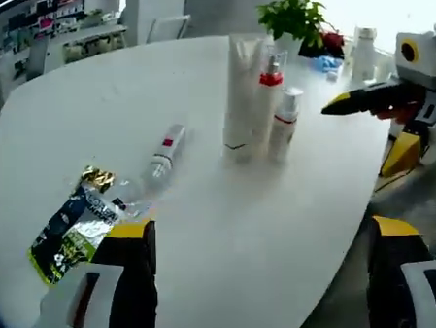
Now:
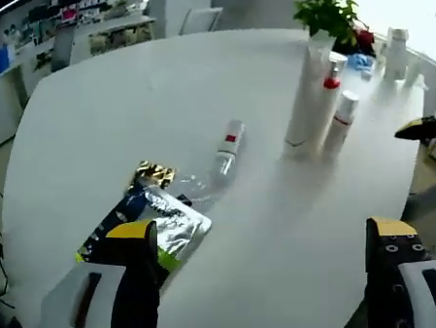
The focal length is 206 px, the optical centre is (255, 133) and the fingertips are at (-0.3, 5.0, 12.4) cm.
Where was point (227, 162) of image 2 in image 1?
[161, 166]
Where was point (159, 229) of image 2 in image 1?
[95, 231]
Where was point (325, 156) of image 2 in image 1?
[271, 158]
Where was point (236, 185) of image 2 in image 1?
[172, 189]
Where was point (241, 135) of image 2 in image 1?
[179, 139]
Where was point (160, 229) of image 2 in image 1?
[95, 231]
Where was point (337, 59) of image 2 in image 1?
[276, 54]
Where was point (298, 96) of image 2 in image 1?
[230, 95]
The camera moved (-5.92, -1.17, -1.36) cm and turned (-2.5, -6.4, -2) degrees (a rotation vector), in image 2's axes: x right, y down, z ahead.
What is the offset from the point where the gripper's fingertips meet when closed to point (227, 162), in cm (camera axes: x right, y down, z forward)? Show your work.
Match in image 1: (161, 166)
Lens distortion: too large to triangulate
Depth ≈ 27.7 cm
Right of the camera = (x − centre x) × depth / focal length = (227 − 255) × 27.7 / 206 = -3.8 cm
Down from the camera = (y − centre y) × depth / focal length = (162 − 133) × 27.7 / 206 = 3.9 cm
From the fingertips = (right, down, depth) − fingertips = (-3.8, 3.9, 27.7) − (-0.3, 5.0, 12.4) = (-3.5, -1.1, 15.3) cm
Between the fingers? no
